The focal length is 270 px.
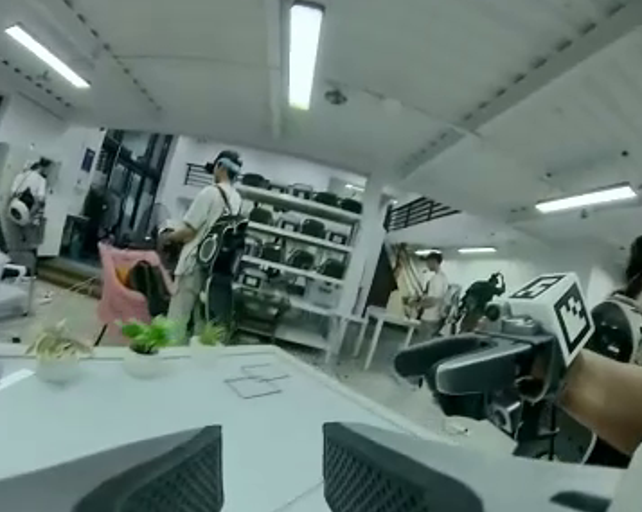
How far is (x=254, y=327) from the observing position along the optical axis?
3171 mm

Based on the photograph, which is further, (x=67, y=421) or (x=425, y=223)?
(x=425, y=223)

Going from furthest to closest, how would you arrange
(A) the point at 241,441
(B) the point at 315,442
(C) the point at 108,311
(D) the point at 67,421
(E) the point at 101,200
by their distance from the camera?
(E) the point at 101,200 > (C) the point at 108,311 > (B) the point at 315,442 > (A) the point at 241,441 > (D) the point at 67,421

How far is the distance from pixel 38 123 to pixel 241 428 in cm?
547.7

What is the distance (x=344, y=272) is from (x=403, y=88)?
7.426ft

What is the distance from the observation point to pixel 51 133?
10.122 ft

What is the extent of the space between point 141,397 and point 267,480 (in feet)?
0.721

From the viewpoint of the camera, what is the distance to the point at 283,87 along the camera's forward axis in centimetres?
262.4

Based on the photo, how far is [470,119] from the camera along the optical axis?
2605 mm

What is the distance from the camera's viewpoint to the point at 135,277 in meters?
1.760

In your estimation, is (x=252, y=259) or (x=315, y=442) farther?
(x=252, y=259)

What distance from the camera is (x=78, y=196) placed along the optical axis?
4105 mm

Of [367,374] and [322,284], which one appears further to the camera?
[322,284]

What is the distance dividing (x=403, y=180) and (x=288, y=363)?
3979 millimetres

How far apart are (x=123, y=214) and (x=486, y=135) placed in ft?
21.234

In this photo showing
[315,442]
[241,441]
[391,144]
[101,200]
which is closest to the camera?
[241,441]

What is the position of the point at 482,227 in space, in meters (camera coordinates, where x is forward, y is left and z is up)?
(5.123, -3.148, 0.608)

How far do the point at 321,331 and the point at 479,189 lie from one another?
3.288 metres

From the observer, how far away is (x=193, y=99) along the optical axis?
322.2cm

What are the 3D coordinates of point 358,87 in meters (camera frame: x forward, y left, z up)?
(2.631, -0.424, 1.715)

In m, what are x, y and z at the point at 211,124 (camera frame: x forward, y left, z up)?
(3.788, 1.589, 2.052)

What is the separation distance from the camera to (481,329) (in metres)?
0.297

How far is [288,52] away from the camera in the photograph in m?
2.104
